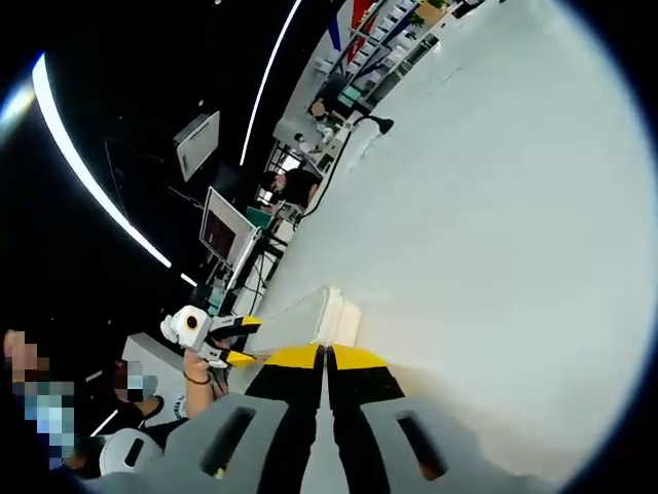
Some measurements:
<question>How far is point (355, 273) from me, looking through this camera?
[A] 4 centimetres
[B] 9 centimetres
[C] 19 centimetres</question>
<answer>C</answer>
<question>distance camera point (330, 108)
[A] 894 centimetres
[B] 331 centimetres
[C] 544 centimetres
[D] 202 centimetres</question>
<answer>B</answer>
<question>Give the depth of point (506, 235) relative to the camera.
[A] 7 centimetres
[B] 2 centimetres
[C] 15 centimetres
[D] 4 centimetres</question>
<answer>A</answer>
